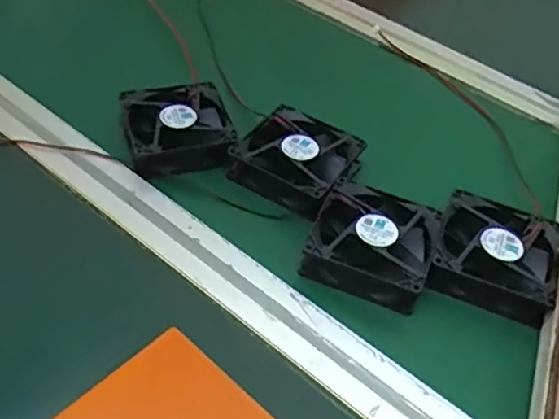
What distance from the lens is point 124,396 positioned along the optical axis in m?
0.314

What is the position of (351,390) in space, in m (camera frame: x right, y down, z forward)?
(0.042, 0.105, 0.359)

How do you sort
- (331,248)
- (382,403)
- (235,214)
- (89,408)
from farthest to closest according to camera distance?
(235,214) > (331,248) > (382,403) > (89,408)

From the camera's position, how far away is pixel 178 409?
0.316 metres

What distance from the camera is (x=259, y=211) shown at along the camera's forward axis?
45.5cm

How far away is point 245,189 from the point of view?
0.461 metres

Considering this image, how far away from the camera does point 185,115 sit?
0.486 m

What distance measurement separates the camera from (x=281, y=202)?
1.478 feet

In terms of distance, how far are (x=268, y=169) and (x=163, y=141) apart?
83 mm

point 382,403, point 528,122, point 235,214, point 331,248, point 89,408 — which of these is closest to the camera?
point 89,408

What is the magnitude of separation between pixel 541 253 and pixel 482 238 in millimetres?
47

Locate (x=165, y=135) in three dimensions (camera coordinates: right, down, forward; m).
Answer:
(-0.087, -0.056, 0.470)

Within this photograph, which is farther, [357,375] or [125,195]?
[125,195]

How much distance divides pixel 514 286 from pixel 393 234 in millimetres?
83

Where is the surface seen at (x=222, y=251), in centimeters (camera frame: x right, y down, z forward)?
(-3.8, 2.8, 41.7)

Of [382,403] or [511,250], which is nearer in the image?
[382,403]

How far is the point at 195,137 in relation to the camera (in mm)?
474

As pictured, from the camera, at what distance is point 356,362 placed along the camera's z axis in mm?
371

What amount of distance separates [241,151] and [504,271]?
0.663 ft

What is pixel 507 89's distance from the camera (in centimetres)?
59.2

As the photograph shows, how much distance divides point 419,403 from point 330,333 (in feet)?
0.214

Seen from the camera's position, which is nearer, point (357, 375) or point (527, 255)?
point (357, 375)

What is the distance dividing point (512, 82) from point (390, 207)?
0.786ft
